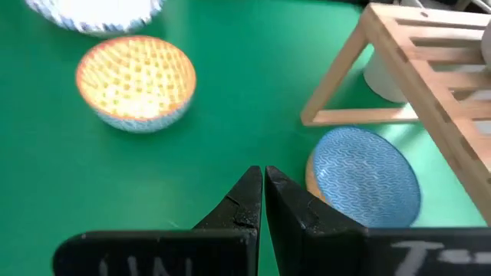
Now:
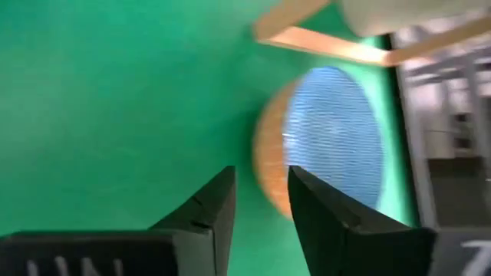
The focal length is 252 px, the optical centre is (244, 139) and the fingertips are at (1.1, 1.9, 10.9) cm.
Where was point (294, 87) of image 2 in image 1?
[319, 144]
